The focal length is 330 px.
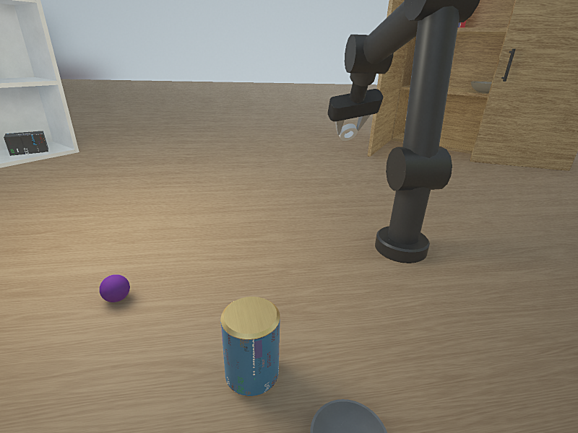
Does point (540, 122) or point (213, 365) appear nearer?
point (213, 365)

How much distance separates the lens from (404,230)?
0.72m

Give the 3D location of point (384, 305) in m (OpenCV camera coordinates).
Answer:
(0.173, 0.161, 0.603)

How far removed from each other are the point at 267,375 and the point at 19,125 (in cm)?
152.3

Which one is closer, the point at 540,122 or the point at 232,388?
the point at 232,388

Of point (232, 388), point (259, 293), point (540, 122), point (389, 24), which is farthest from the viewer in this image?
point (540, 122)

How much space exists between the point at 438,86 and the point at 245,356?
0.56m

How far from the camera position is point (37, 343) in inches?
19.81

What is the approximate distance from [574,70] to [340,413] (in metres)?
1.48

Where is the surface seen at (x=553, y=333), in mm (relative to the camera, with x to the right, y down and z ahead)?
(439, 194, 556)

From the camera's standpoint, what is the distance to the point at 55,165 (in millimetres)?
1229

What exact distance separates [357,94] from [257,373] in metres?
0.78

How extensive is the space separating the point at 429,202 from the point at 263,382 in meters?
0.80

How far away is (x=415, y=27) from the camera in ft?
2.11

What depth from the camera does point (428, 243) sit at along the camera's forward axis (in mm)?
737

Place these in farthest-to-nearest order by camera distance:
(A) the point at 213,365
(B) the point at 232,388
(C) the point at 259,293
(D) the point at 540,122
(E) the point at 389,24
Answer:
1. (D) the point at 540,122
2. (E) the point at 389,24
3. (C) the point at 259,293
4. (A) the point at 213,365
5. (B) the point at 232,388

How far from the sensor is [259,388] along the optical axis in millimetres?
430

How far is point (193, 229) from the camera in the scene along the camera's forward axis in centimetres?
83.0

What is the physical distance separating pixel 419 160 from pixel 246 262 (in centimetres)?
40.5

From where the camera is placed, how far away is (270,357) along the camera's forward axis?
0.42 metres

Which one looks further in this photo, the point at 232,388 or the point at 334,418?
the point at 232,388

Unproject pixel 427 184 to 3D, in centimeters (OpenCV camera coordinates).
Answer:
(27.4, -6.4, 66.1)

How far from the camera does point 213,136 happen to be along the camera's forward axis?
1712 mm
